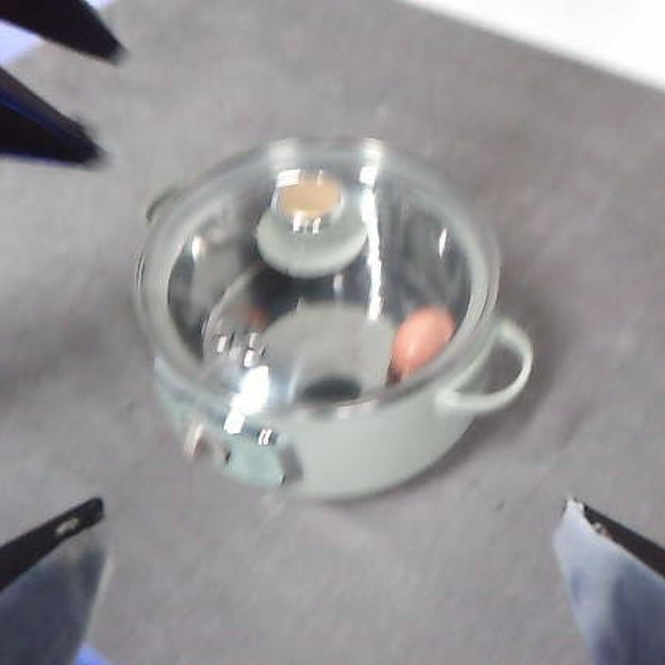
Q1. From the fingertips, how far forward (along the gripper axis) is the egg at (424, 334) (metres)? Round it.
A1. The egg at (424, 334): 0.36 m.

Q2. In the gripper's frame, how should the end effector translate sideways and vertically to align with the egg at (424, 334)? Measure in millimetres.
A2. Shift 63 mm right and 80 mm down.

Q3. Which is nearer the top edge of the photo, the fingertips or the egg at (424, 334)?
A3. The egg at (424, 334) is nearer the top of the photo than the fingertips.

